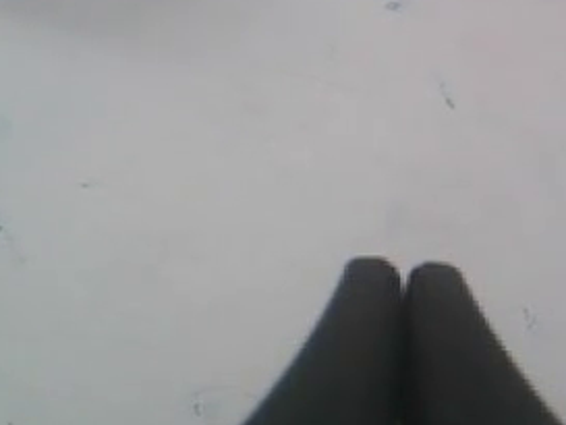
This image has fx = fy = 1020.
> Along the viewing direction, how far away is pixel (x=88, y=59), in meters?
Roughly 0.422 m from the viewpoint.
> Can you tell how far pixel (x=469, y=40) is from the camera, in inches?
Around 17.4 in.
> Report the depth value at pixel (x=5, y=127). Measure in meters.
0.389 m.
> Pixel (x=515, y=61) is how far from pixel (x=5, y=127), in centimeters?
It comes to 20.8 cm.
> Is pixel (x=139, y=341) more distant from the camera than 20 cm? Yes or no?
yes
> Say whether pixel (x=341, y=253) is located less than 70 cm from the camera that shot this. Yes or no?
yes
